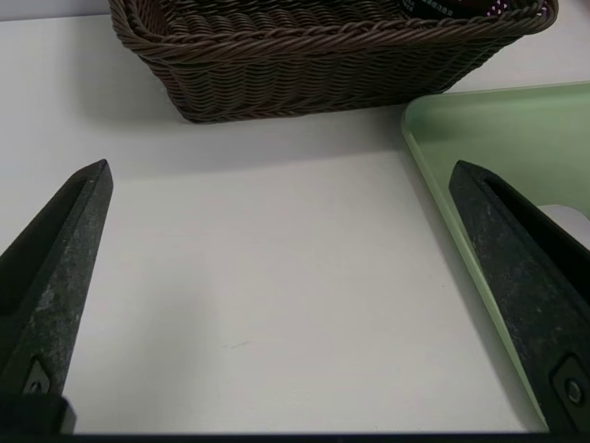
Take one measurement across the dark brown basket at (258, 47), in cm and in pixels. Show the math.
Real span ≈ 27.1 cm
Edges: (114, 29), (544, 29)
Apparent span = 544 - 114 = 430 px
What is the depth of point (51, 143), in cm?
34.3
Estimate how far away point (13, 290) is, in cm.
7.8
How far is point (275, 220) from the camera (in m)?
0.31
